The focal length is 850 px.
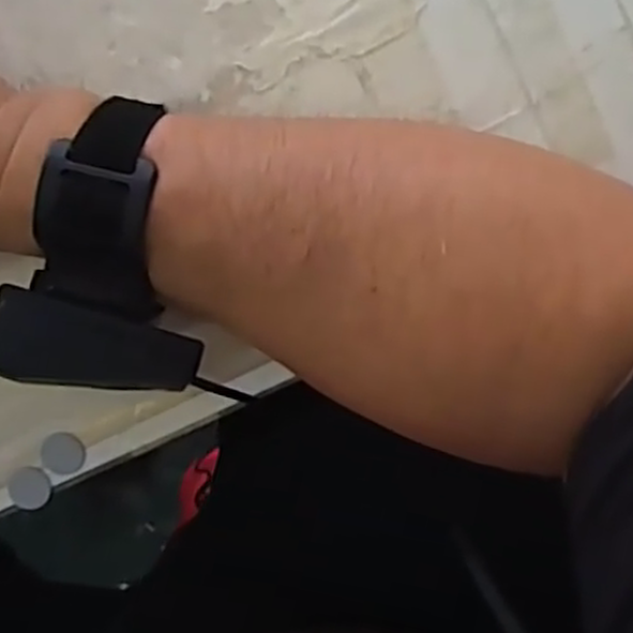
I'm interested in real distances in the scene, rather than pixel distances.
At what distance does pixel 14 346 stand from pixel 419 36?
0.184 metres

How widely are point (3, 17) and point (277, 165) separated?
14.4 cm

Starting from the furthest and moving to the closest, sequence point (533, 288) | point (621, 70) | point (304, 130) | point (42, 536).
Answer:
1. point (42, 536)
2. point (621, 70)
3. point (304, 130)
4. point (533, 288)

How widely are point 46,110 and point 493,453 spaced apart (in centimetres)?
18.1

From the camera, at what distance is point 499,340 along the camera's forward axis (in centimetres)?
24.8

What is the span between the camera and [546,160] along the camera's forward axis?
25.4 centimetres

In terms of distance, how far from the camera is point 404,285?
254 millimetres

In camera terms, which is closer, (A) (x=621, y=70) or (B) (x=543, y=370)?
(B) (x=543, y=370)

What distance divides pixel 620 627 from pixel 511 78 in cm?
19.4

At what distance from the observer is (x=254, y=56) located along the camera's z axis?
32.7 cm

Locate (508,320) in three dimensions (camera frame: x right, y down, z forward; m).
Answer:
(0.056, 0.001, 0.246)

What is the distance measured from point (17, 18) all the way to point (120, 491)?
0.857 m

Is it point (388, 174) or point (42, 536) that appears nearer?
point (388, 174)

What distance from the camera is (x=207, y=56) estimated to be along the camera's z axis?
32.8cm

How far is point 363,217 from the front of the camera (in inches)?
10.16

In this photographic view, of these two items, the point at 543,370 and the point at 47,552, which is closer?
the point at 543,370

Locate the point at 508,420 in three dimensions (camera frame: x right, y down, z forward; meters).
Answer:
(0.058, 0.032, 0.258)

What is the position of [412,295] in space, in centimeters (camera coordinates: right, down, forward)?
(2.9, -0.6, 25.3)

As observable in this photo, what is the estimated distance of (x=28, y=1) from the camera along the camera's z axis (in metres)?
0.330

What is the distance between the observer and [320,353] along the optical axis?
0.271 metres

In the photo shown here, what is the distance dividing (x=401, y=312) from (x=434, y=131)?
5.9cm

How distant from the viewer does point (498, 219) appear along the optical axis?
0.249 metres

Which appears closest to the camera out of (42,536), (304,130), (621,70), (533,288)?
(533,288)
